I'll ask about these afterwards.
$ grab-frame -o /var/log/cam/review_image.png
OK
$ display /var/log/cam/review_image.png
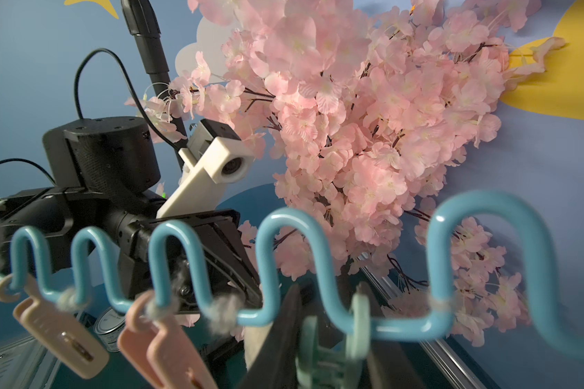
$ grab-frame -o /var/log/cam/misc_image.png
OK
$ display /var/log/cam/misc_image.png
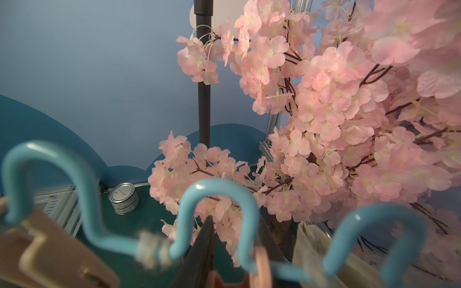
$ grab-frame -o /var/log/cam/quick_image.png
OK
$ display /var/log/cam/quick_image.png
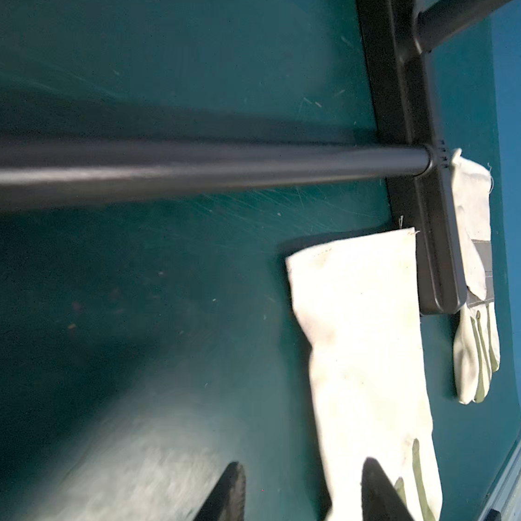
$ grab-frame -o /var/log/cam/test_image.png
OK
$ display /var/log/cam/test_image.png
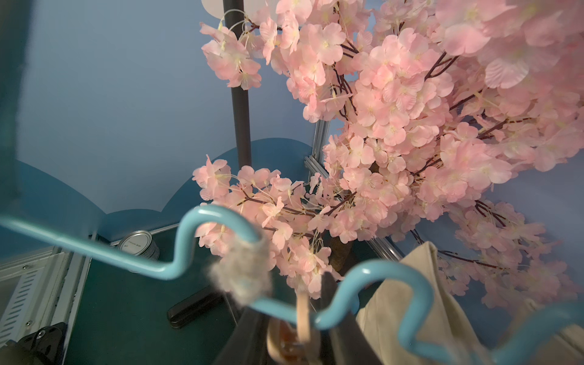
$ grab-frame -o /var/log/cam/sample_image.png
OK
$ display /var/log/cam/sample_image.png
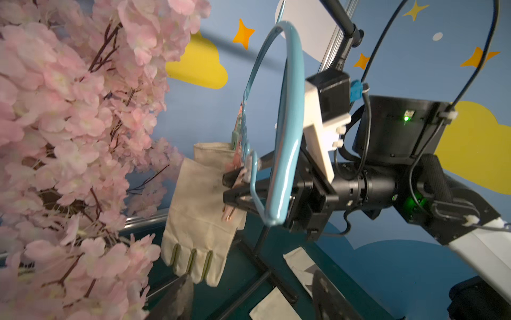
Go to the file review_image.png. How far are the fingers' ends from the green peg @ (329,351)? 0.9 inches.
